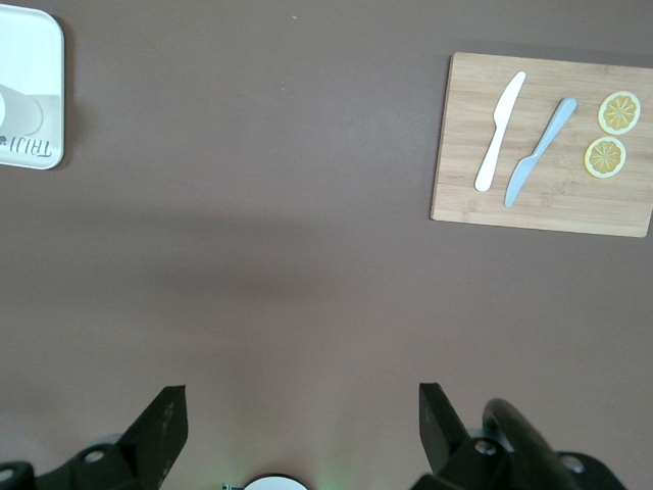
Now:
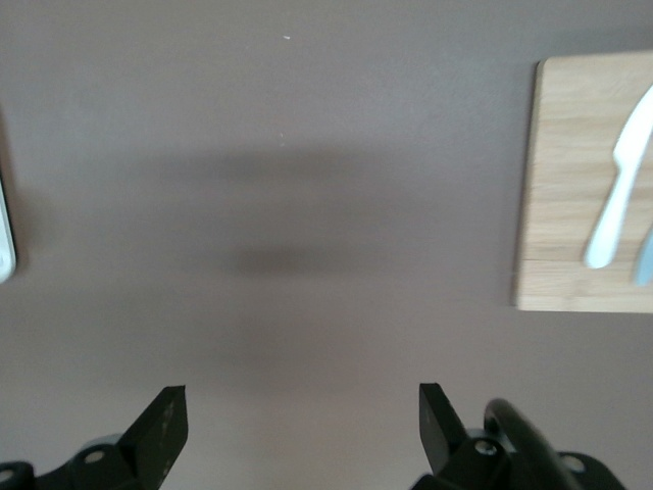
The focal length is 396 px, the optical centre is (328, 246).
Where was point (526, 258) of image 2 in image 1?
[439, 182]
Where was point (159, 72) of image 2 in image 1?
[203, 27]
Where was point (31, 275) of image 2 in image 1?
[72, 168]
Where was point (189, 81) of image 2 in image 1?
[223, 36]
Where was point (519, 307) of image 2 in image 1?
[434, 217]
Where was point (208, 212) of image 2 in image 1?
[223, 131]
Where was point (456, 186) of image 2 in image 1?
[396, 129]
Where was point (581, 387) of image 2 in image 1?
[471, 282]
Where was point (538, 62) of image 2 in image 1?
[451, 55]
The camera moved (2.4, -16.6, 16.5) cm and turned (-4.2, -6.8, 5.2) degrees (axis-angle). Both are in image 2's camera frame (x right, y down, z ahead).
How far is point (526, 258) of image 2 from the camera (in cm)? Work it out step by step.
Same point in image 1: (439, 182)
Lens distortion: small
With the camera's turn undone = (439, 182) rotated by (4.2, 6.8, -5.2) degrees = (486, 136)
Disparity in y = 136 − 258 = -122 px
Pixels from centre = 136 − 246 = -110 px
Depth = (focal length × move down − pixels from centre × move ahead) ÷ disparity = (396 × (-16.6) − (-110) × 16.5) ÷ (-122) = (-6573.6 − (-1815)) ÷ (-122) = -4758.6 ÷ (-122) = 39.0 cm
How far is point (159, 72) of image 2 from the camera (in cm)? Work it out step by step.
Same point in image 1: (203, 27)
Lens distortion: small
With the camera's turn undone = (203, 27) rotated by (4.2, 6.8, -5.2) degrees = (228, 6)
Disparity in x = 228 − 159 = 69 px
Pixels from centre = 228 − 328 = -100 px
Depth = (focal length × move right − pixels from centre × move ahead) ÷ disparity = (396 × 2.4 − (-100) × 16.5) ÷ 69 = (950.4 − (-1650)) ÷ 69 = 2600.4 ÷ 69 = 37.7 cm
